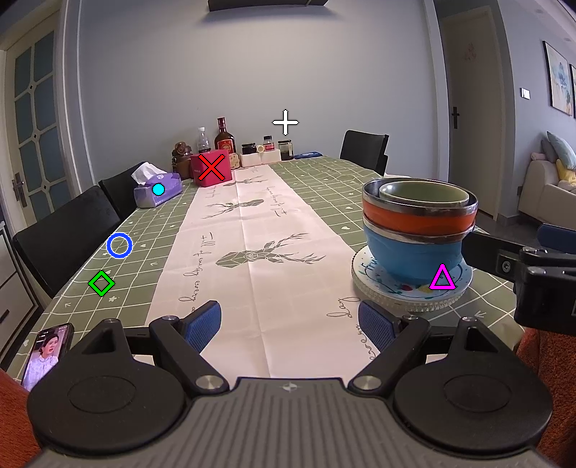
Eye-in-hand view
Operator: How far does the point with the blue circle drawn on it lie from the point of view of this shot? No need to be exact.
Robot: 53 centimetres
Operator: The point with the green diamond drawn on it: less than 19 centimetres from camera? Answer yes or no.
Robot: no
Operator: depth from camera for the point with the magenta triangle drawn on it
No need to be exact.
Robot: 28 centimetres
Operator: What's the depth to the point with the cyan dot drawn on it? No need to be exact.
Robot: 79 centimetres
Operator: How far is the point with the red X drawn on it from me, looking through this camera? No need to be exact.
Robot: 93 centimetres
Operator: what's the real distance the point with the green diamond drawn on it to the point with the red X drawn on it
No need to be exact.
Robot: 65 centimetres
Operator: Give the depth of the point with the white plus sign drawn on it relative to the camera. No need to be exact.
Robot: 128 centimetres
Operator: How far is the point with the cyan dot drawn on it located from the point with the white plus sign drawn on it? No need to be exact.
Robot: 77 centimetres
